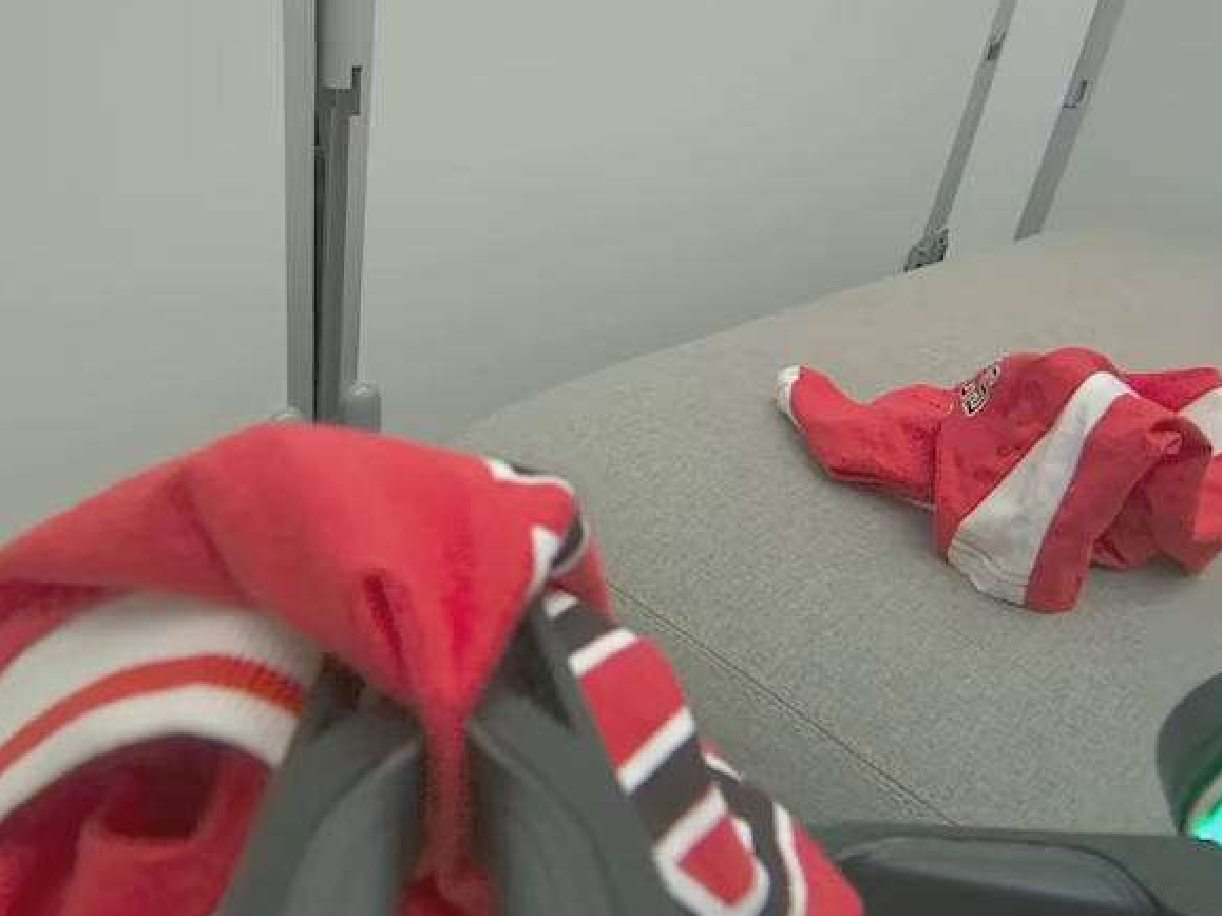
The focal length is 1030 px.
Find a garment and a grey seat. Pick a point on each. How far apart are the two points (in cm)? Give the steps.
Garment: at (1075, 465), depth ≈ 44.0 cm
Grey seat: at (898, 697), depth ≈ 43.3 cm
Offset in the image plane ≈ 12.7 cm
Depth offset = 44.0 - 43.3 = 0.7 cm
Total distance = sqrt(offset in the image plane^2 + depth offset^2) = sqrt(12.7^2 + 0.7^2) = 12.7 cm
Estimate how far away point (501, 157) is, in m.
0.872
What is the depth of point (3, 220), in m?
0.615
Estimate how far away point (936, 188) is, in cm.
144.2
